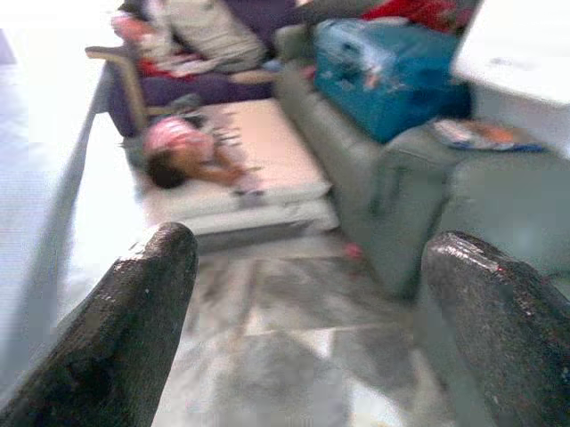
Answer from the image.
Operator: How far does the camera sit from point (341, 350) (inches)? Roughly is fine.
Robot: 40 in.
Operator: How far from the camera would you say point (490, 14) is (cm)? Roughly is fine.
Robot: 83 cm.
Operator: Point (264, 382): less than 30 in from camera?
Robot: No.
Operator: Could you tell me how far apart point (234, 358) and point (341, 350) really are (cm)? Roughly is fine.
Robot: 30 cm.
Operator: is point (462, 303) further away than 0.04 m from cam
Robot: Yes.
